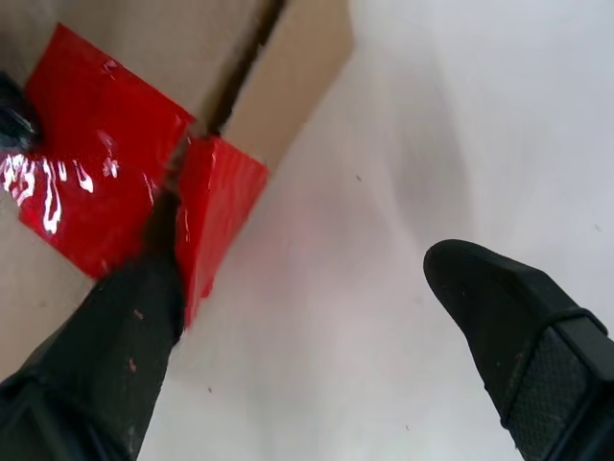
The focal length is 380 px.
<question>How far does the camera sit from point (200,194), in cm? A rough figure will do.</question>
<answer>8 centimeters</answer>
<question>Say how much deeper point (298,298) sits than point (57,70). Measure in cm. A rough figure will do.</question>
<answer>5 centimeters</answer>
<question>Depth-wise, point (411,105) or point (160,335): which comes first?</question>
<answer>point (160,335)</answer>
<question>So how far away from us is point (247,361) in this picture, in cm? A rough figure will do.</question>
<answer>15 centimeters</answer>
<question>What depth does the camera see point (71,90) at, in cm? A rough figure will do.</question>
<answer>9 centimeters</answer>
